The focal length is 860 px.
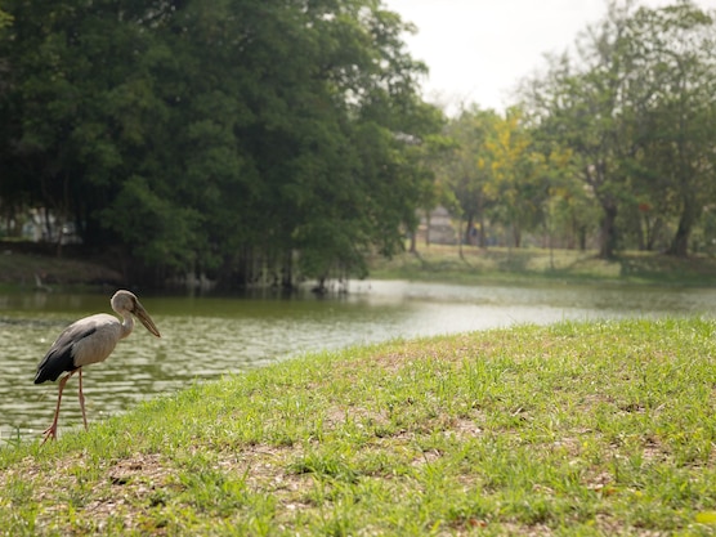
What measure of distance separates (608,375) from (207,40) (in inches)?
1406

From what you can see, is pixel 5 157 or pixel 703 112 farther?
pixel 703 112

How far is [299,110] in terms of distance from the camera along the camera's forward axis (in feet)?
144

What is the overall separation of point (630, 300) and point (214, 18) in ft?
80.5

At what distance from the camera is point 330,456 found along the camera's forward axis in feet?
25.0

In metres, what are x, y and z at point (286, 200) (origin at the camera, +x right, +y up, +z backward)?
(-3.61, 3.45, -43.45)

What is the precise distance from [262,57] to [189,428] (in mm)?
35705

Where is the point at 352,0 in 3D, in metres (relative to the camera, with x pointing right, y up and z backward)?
(-0.32, 14.76, -47.38)

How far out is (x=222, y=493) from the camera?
22.6 feet

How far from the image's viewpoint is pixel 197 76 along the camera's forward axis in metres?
41.8

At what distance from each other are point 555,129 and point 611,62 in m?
7.82

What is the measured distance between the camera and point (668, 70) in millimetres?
69263

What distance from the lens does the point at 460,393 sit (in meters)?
9.68

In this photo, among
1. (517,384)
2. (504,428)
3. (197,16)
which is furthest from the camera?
(197,16)

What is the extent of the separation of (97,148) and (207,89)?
22.3ft

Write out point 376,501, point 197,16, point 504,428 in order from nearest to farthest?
point 376,501 → point 504,428 → point 197,16

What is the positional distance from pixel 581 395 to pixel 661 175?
6504 cm

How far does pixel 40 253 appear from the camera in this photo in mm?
43604

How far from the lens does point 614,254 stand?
7496 centimetres

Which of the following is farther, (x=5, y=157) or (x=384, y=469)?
(x=5, y=157)

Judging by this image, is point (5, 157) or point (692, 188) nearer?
point (5, 157)

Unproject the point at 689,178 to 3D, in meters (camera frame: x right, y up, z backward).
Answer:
(27.04, 7.35, -70.00)

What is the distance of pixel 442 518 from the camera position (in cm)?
629
